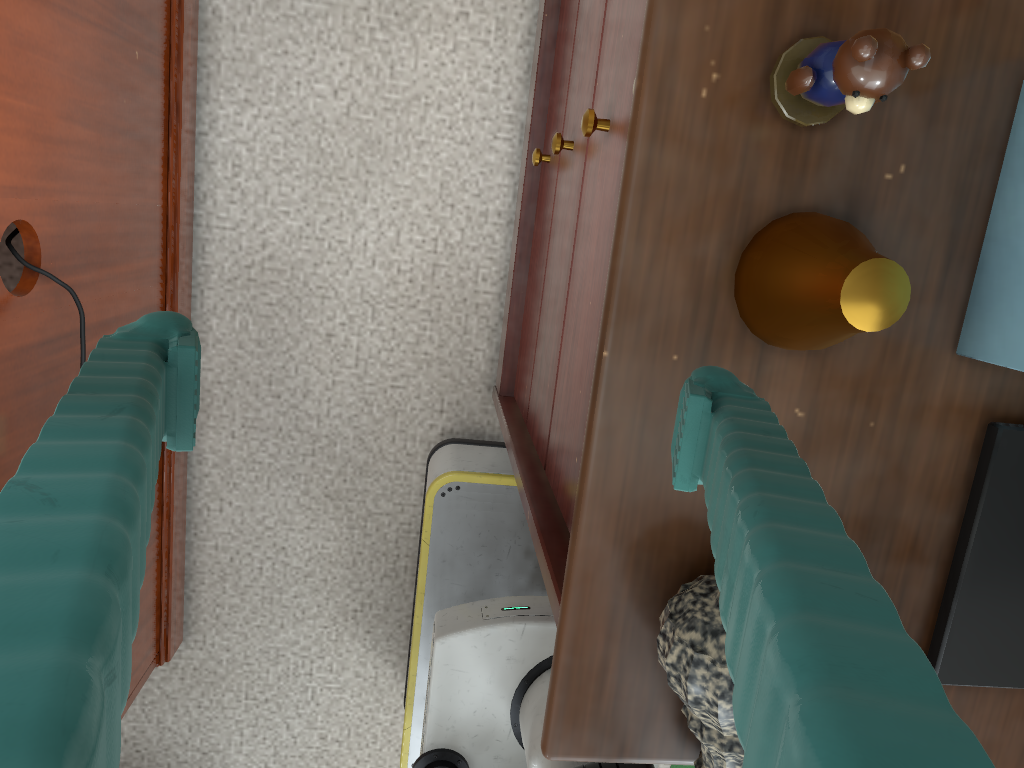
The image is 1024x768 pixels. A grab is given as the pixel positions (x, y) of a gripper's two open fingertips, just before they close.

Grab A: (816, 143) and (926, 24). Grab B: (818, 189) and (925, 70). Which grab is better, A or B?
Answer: A

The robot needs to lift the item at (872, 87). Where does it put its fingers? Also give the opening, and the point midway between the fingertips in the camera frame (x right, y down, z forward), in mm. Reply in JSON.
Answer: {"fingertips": [[847, 13], [872, 130]], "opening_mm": 62, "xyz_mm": [186, -166, 391]}

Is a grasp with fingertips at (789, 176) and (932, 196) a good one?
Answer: No

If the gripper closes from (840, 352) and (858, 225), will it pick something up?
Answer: Yes

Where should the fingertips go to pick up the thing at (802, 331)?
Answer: [[835, 360], [855, 216]]

